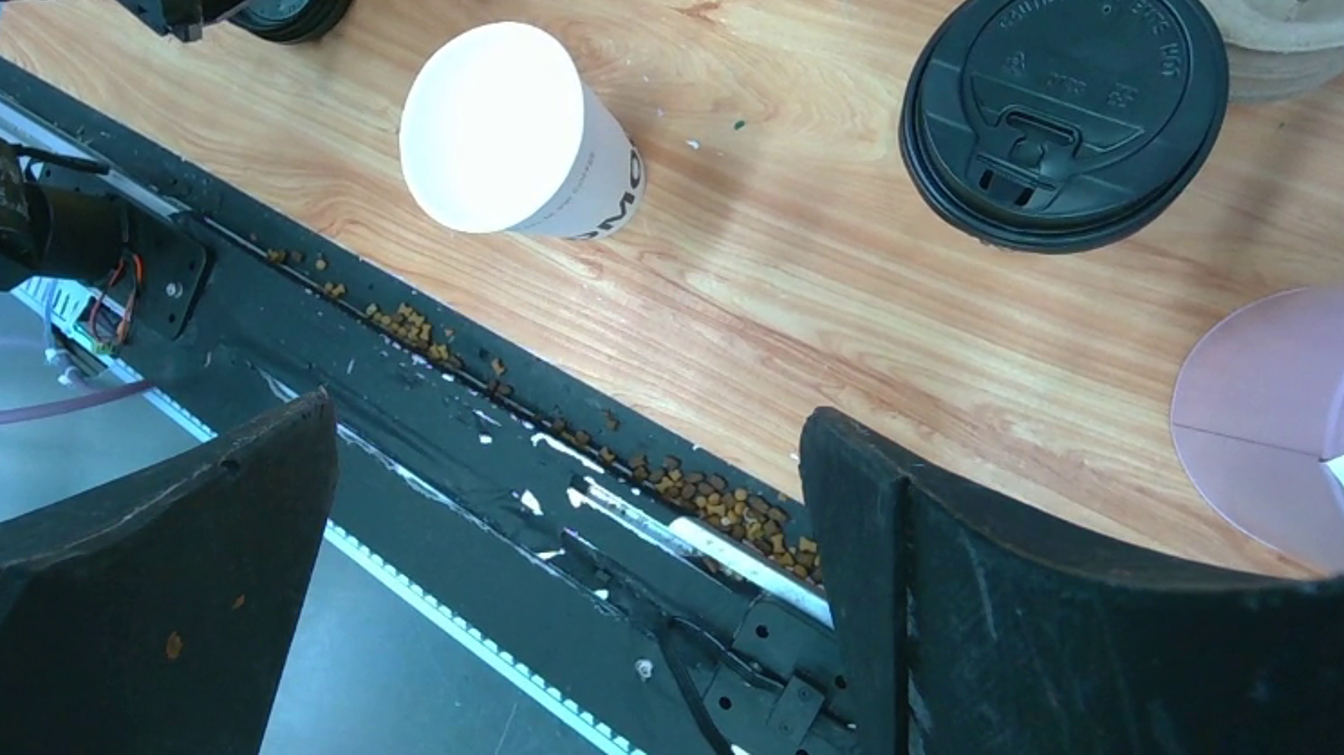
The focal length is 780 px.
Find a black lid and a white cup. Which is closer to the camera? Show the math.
Black lid: pixel (1064, 103), depth: about 23.0 cm
White cup: pixel (522, 163), depth: about 31.3 cm
Comparison: 23.0 < 31.3
Closer to the camera: black lid
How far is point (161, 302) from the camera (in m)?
0.539
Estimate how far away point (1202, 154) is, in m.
0.221
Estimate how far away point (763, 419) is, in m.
0.378
